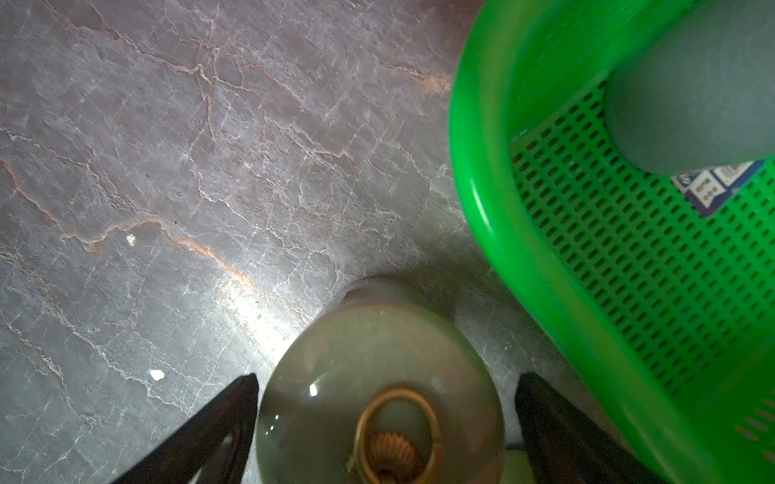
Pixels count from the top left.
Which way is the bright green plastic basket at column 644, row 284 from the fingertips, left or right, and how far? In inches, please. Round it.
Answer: Around 6in right.
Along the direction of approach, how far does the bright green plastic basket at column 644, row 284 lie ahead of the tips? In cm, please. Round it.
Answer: That'd be 8cm.
